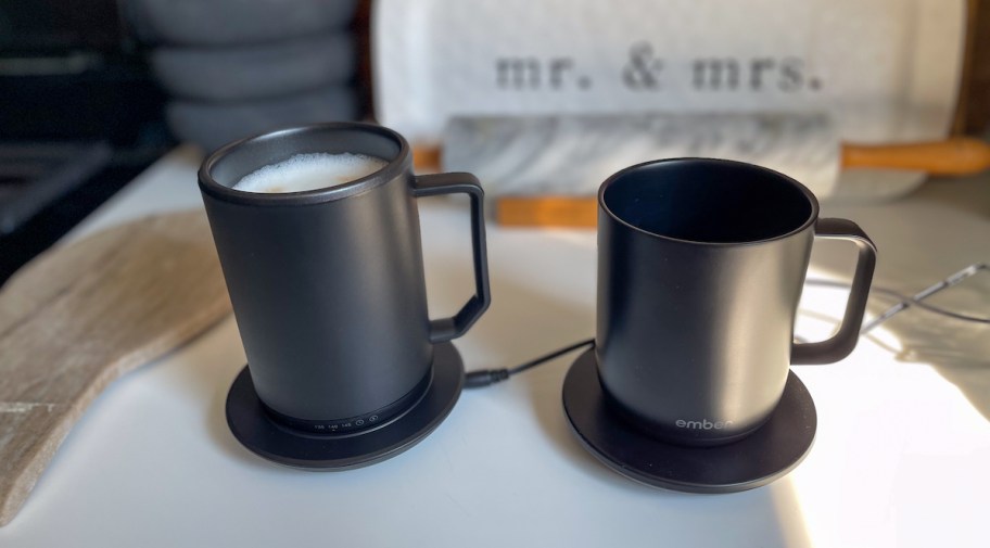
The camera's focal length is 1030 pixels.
Estimate the actual length of the black charging coaster at pixel (687, 459). [centimeters]
9.6 cm

